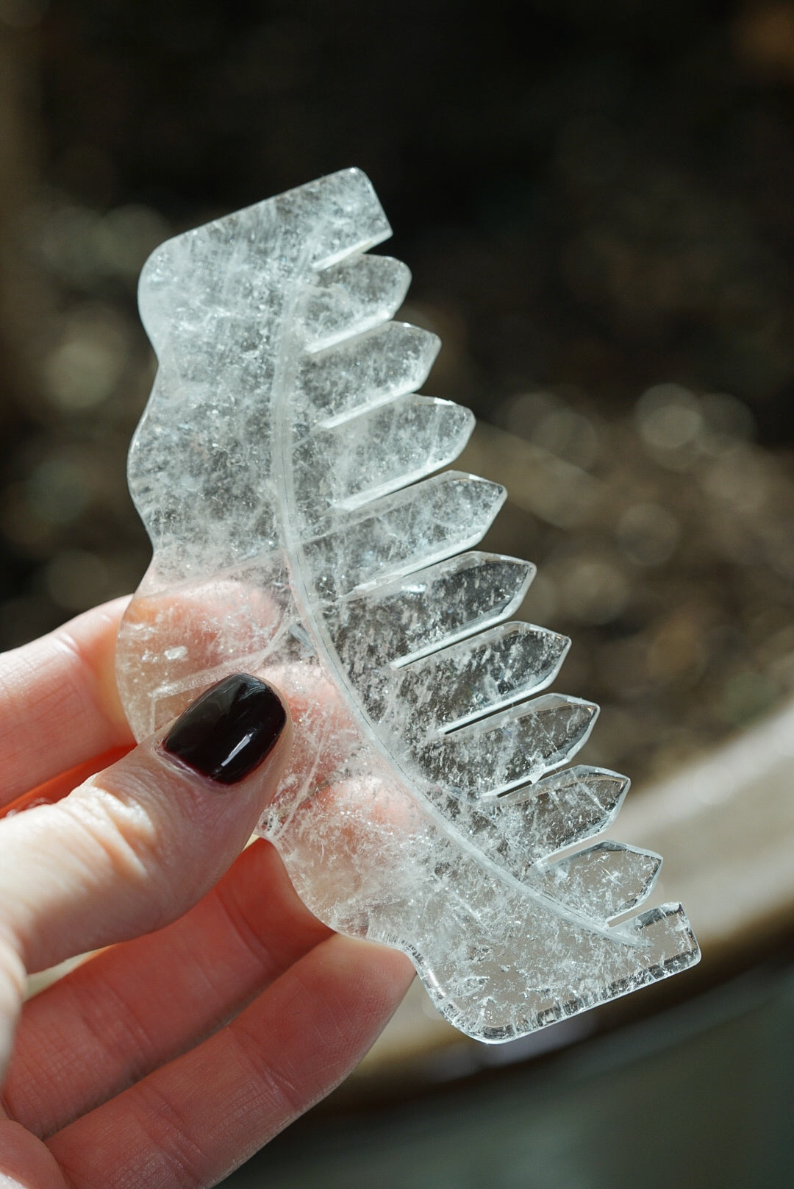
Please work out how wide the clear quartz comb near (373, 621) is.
approx. 5.0 cm
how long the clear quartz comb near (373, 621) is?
approx. 10.2 cm
